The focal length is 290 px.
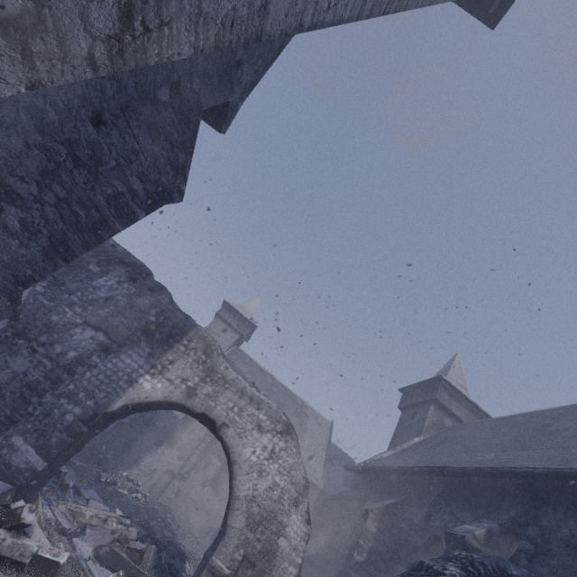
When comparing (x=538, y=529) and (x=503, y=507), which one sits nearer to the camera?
(x=538, y=529)

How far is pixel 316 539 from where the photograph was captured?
13594 millimetres

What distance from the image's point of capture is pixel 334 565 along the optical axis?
12109 millimetres

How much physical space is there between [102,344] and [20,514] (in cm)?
265

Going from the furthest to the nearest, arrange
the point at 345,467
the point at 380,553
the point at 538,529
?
the point at 345,467
the point at 380,553
the point at 538,529

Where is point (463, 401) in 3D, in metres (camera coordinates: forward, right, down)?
(19.08, 11.60, 7.48)

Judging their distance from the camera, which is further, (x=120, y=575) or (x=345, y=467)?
(x=345, y=467)

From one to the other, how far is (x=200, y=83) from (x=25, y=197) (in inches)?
130

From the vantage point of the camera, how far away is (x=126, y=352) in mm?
5707

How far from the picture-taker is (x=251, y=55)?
18.1ft

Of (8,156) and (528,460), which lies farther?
(528,460)

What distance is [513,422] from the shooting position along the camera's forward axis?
13.5 meters

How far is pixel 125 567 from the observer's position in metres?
5.88

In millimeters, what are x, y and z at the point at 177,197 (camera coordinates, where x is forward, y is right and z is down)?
(4922, -1900, -1546)

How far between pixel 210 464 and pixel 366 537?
1379cm

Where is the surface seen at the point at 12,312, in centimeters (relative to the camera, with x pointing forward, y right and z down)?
(350, -336, 29)

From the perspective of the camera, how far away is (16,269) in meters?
3.48

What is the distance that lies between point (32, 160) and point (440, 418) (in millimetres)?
21883

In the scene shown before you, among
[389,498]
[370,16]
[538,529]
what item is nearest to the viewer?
[370,16]

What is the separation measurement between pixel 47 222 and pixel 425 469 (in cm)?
1303

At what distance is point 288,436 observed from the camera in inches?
219

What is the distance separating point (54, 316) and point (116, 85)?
443cm

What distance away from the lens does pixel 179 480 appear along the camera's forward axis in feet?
60.0
